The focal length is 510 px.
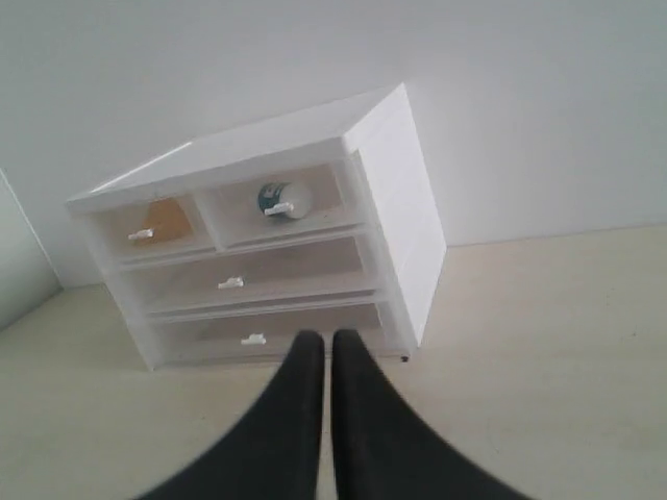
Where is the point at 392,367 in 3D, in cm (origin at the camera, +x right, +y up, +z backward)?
(6.0, -14.1, -51.7)

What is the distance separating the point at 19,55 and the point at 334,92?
0.574m

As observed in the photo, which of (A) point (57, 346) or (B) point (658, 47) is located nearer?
(B) point (658, 47)

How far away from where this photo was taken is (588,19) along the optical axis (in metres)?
0.554

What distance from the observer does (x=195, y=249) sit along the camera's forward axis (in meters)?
0.569

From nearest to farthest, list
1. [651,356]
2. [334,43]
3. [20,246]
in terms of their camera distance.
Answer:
[651,356]
[334,43]
[20,246]

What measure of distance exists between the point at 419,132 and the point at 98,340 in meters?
0.580

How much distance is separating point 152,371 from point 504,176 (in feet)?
1.685

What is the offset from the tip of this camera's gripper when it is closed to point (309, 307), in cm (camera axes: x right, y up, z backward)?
(-2.4, -5.3, -41.8)

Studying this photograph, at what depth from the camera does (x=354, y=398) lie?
0.086 metres

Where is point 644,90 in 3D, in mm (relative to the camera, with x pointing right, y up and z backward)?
(338, 148, -562)

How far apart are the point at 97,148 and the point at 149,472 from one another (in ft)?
1.988

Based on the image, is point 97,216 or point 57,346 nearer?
point 97,216

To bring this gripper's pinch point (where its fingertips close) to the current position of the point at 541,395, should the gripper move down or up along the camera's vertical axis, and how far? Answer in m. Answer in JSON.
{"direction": "down", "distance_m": 0.106}

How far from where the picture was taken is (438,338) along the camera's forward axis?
53.9cm

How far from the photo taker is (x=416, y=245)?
58.8cm

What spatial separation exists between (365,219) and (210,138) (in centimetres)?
37.0

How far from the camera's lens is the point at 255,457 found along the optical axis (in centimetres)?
6.9

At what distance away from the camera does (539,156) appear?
2.074 ft

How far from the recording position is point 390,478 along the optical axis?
0.063 meters

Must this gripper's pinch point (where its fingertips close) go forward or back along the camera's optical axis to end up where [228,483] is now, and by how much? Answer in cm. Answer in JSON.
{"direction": "back", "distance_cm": 5.8}

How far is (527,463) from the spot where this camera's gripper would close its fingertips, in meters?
0.313

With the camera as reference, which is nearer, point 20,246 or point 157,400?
point 157,400

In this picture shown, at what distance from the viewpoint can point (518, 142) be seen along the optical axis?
0.633 meters

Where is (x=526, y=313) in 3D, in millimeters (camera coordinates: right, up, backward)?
(202, -90, -536)

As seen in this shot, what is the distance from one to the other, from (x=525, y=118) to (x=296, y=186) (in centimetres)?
30.5

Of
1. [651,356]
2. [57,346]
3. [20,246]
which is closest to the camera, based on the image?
[651,356]
